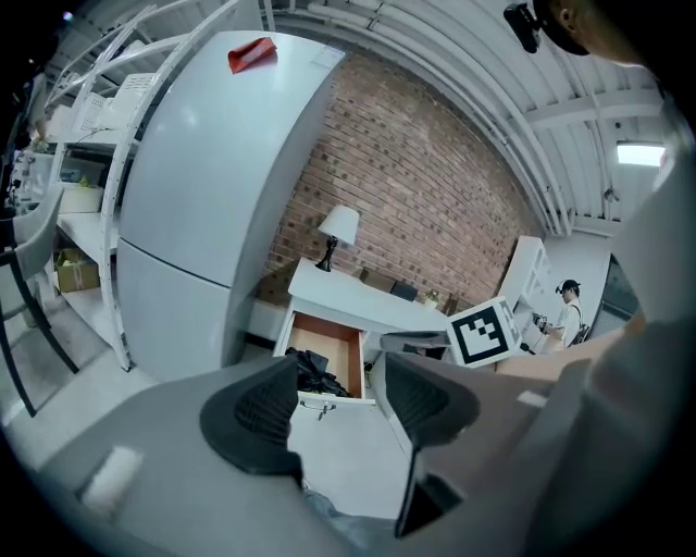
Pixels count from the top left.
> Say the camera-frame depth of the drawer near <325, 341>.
692 mm
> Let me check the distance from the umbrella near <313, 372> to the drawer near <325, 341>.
180 mm
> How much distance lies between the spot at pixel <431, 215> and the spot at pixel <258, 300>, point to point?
1425 mm
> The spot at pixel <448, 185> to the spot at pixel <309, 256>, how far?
1239 mm
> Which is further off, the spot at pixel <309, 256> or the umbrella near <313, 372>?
the spot at pixel <309, 256>
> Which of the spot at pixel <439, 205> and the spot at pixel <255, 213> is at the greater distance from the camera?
the spot at pixel <439, 205>
